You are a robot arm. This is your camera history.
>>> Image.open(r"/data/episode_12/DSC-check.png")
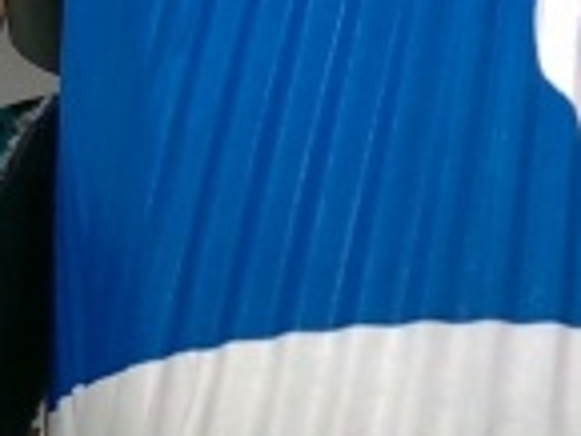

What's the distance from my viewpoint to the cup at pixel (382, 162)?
2.8 in
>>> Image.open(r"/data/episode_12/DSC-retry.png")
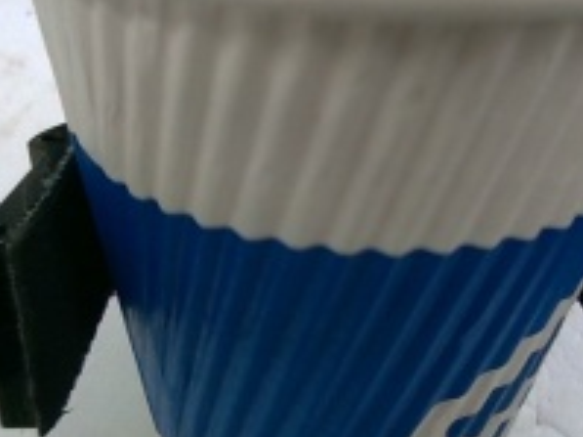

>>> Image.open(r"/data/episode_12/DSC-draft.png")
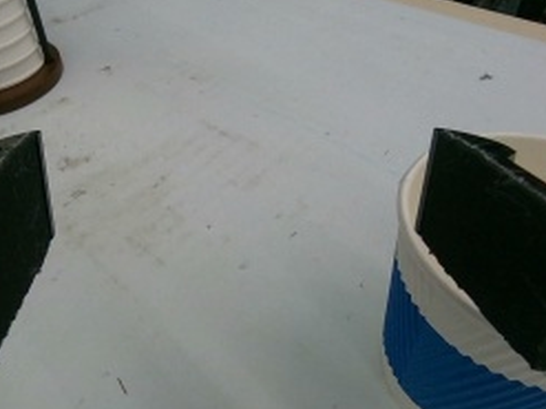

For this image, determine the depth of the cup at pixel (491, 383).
5.6 in
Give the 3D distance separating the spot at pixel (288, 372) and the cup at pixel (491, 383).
3.3 in
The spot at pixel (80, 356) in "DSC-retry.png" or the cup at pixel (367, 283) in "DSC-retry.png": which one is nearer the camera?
The cup at pixel (367, 283) in "DSC-retry.png"
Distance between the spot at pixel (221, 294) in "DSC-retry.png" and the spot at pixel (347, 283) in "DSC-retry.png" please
0.5 in
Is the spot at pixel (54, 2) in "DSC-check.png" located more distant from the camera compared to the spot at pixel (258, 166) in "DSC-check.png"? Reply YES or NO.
YES
